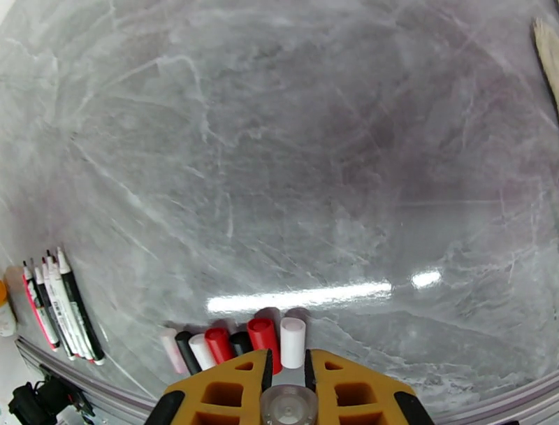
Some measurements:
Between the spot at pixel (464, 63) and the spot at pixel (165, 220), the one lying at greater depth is the spot at pixel (165, 220).
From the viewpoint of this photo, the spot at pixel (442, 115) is 13.1 centimetres away.
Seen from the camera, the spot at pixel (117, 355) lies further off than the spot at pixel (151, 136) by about 7.0 centimetres.
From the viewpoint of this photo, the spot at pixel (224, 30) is 14.9 centimetres away.
